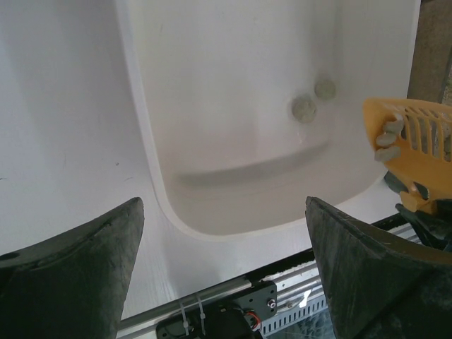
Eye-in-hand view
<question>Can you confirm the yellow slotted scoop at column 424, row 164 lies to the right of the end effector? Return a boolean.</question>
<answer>True</answer>
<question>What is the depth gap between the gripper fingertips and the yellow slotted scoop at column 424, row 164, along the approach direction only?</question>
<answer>88 mm.</answer>
